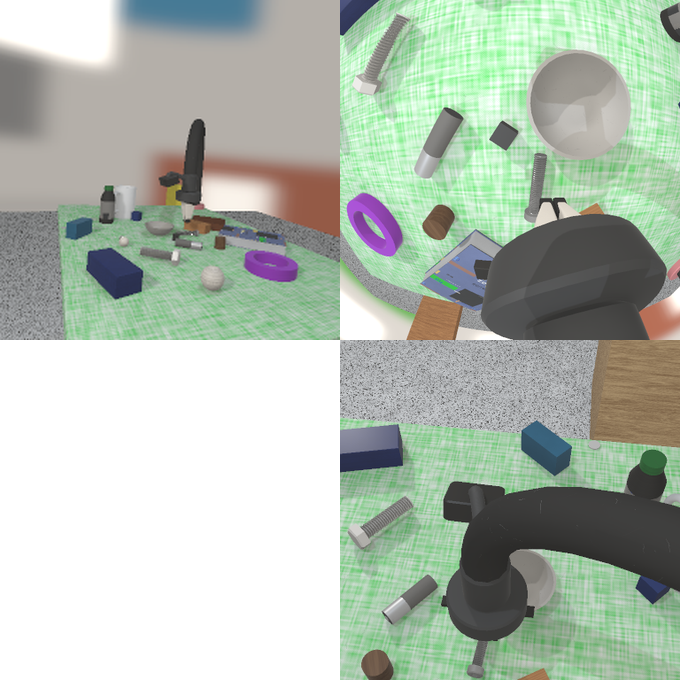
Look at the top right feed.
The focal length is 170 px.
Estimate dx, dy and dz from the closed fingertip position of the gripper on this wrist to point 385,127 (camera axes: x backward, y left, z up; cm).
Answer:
(-2.6, 17.8, 7.7)

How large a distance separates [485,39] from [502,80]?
4.4 centimetres

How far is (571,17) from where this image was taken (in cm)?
10.6

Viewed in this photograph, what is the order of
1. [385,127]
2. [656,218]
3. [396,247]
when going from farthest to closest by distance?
[396,247] > [656,218] > [385,127]

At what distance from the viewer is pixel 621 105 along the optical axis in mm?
116

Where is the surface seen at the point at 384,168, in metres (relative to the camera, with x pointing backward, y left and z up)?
(-0.177, 0.161, 0.002)

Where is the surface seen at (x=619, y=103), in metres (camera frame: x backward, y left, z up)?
(-0.116, -0.093, 0.057)

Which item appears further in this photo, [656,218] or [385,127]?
[656,218]

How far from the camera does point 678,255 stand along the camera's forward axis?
220 millimetres

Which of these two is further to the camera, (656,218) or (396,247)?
(396,247)

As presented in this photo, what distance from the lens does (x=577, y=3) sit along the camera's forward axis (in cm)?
9.8

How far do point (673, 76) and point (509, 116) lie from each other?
0.203 meters

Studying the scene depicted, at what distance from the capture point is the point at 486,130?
6.05 inches

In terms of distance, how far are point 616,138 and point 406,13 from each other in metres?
0.255

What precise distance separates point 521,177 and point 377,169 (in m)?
0.188

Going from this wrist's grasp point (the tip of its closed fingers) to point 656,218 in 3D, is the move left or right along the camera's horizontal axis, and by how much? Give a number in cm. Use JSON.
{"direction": "right", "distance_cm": 18.7}

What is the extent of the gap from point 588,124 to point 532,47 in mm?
87

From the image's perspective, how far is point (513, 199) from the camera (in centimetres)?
17.9

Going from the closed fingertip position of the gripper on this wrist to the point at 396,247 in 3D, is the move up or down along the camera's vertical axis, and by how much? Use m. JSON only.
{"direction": "down", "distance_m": 0.090}

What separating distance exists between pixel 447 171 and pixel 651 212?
0.891 feet

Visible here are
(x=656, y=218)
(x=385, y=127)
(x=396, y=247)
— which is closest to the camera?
(x=385, y=127)

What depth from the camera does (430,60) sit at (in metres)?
0.130

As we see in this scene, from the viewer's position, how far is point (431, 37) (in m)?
0.121

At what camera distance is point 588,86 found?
12.8 centimetres

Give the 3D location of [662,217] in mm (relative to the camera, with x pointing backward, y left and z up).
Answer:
(-179, -234, -73)
